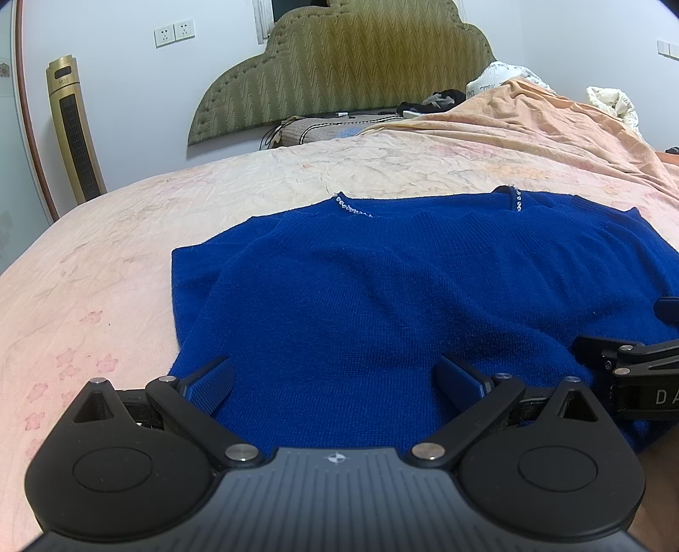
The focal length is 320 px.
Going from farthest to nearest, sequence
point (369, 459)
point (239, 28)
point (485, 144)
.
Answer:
1. point (239, 28)
2. point (485, 144)
3. point (369, 459)

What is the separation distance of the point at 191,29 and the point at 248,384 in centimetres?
145.4

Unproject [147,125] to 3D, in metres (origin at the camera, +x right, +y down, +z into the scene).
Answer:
(-0.783, -0.652, 1.032)

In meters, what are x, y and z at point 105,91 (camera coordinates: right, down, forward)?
(-0.948, -0.789, 0.869)

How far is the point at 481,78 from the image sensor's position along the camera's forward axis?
0.700 m

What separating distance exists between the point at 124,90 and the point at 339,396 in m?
1.438

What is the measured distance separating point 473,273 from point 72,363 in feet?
0.910

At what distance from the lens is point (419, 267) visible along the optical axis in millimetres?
175

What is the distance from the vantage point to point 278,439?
117 millimetres

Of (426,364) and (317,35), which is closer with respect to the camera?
(426,364)

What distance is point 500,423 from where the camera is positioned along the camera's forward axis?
74 mm

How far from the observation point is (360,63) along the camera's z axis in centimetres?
122.8

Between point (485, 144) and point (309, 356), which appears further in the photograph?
point (485, 144)

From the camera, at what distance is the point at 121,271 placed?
254 mm

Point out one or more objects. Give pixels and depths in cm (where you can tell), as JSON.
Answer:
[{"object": "blue knit sweater", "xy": [403, 289], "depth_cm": 16.8}, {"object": "gold tower fan", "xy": [76, 132]}, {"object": "bed", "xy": [85, 272], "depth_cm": 26.4}, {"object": "green headboard", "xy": [339, 72], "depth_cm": 122.3}]

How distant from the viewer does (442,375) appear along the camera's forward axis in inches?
5.01

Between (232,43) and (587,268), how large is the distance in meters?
1.445

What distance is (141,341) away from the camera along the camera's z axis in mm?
177
